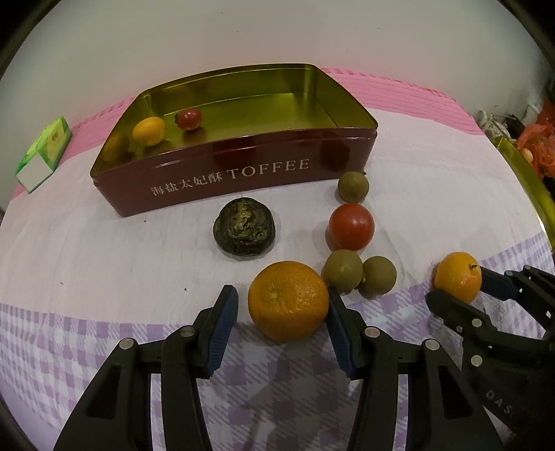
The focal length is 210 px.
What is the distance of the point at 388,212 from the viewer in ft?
0.521

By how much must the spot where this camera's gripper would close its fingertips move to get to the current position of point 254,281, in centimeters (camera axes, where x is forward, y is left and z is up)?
(-2.6, 1.2, 1.2)

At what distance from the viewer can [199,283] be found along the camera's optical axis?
12.9 cm

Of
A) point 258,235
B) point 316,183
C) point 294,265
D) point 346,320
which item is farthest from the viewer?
point 316,183

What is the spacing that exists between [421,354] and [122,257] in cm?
19.6

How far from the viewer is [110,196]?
13.0 cm

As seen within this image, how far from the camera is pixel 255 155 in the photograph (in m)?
0.137

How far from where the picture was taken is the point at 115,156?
0.497ft

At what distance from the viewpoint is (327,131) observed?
0.429ft

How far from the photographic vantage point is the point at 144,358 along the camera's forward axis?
6.0 centimetres

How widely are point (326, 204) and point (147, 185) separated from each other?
137 mm

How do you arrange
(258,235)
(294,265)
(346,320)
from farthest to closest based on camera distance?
(258,235) > (294,265) > (346,320)

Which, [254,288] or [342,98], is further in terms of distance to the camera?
[342,98]

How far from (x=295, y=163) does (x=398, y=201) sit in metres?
0.096

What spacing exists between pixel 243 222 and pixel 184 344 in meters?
0.074

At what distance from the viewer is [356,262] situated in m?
0.117

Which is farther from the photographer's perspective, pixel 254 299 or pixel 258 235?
pixel 258 235

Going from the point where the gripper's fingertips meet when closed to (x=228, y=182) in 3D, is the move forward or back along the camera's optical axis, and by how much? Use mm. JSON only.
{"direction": "forward", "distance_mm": 22}

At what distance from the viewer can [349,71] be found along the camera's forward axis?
31.9 cm

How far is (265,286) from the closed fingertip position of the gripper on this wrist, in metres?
0.034

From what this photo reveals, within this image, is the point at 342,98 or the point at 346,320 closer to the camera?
the point at 346,320

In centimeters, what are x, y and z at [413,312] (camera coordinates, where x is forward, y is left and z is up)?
(11.9, -9.2, -5.3)

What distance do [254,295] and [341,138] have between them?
119 millimetres

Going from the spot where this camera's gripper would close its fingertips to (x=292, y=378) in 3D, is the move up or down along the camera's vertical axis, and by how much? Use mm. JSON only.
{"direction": "down", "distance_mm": 47}

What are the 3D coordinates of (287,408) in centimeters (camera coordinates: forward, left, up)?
(9.3, -0.5, -10.0)

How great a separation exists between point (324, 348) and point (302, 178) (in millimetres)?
125

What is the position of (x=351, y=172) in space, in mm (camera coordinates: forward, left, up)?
(149, -54, 47)
